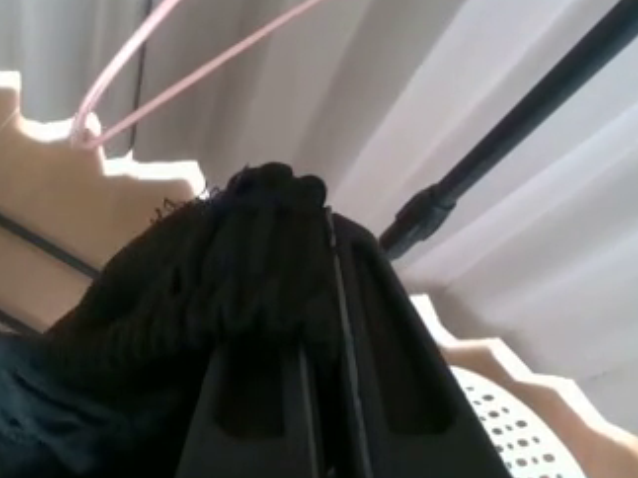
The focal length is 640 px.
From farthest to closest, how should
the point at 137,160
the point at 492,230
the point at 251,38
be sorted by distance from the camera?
the point at 137,160 → the point at 492,230 → the point at 251,38

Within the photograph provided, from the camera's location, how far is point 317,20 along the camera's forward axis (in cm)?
92.6

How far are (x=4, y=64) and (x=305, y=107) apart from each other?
0.697 m

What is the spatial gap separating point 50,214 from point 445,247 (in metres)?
0.782

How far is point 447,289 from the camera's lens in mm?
1348

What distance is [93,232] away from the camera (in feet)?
4.246

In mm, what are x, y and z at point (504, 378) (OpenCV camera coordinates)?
(403, 307, 1448)

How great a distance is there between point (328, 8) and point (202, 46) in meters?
0.248

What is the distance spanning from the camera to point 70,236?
1274mm

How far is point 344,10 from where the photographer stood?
3.014 ft

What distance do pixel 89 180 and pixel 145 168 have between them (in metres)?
0.121

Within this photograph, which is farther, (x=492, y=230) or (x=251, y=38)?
(x=492, y=230)

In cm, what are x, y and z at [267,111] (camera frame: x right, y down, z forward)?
(-9.0, -21.5, 110.5)

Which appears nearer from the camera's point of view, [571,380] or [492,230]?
[492,230]

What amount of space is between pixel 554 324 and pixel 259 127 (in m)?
0.671

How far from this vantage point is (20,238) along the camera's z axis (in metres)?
1.239

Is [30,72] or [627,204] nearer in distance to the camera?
[627,204]

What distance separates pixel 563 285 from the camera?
1156 mm

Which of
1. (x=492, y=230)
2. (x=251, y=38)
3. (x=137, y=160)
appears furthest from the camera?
(x=137, y=160)

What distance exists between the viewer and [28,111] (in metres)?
1.331

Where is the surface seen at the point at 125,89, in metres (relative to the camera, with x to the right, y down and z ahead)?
(-0.352, -0.269, 1.153)

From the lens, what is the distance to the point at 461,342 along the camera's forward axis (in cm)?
144.2

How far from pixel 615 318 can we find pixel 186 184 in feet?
2.879
